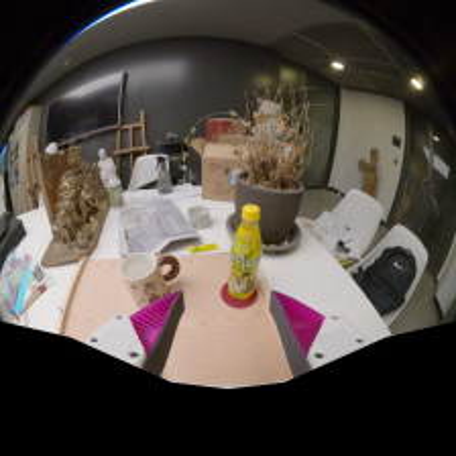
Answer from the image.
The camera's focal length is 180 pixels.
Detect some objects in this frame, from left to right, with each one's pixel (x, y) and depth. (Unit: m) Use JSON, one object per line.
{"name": "wooden easel", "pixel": [131, 149], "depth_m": 1.910}
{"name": "beige mug", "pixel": [141, 275], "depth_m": 0.374}
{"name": "white chair", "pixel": [145, 167], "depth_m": 1.591}
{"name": "newspaper", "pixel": [145, 226], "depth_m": 0.626}
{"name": "clear spray bottle", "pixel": [163, 184], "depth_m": 0.887}
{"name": "wooden board", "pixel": [214, 343], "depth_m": 0.303}
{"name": "cardboard box", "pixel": [218, 159], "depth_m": 0.768}
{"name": "red round coaster", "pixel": [231, 300], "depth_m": 0.398}
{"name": "yellow bottle", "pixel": [247, 247], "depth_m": 0.318}
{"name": "gray plant pot", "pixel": [279, 210], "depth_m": 0.493}
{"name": "white chair", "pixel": [357, 210], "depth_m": 1.101}

